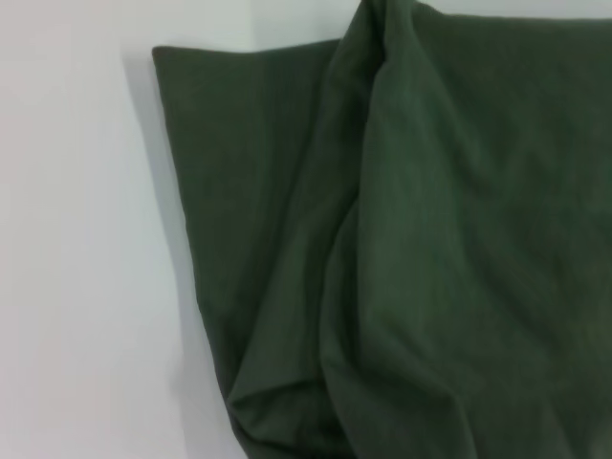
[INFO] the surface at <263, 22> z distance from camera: 26 cm
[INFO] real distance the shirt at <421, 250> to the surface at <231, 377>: 9 cm
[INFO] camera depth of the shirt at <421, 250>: 22 cm
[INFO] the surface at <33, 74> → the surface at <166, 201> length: 8 cm
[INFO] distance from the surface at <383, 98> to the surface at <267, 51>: 6 cm
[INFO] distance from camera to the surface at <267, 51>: 25 cm
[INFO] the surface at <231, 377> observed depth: 22 cm
